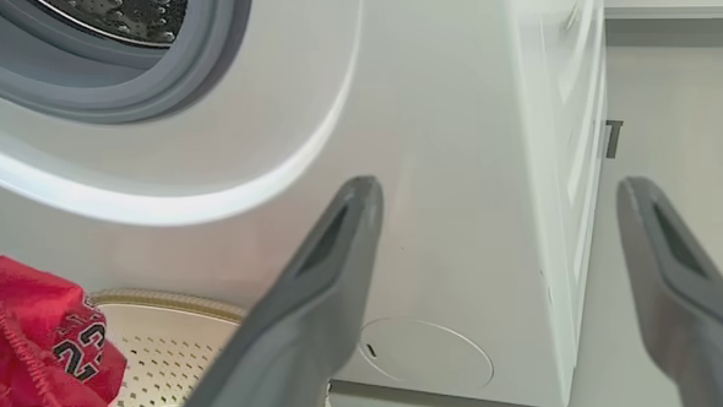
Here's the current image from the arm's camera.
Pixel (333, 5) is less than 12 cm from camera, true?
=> Nope.
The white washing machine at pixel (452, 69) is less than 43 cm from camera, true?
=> Yep.
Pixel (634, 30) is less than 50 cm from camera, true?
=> Nope.
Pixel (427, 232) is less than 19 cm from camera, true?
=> Nope.
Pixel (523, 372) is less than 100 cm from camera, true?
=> Yep.
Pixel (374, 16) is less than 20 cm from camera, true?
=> Nope.
